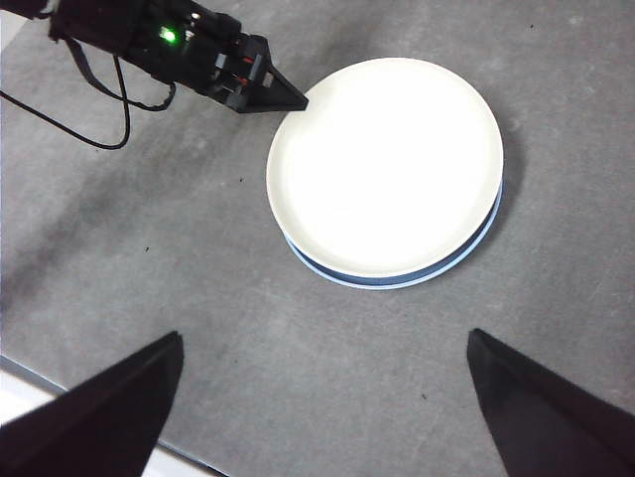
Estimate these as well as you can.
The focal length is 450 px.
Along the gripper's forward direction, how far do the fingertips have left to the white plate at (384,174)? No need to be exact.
0.30 m

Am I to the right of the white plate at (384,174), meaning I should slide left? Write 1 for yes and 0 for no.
0

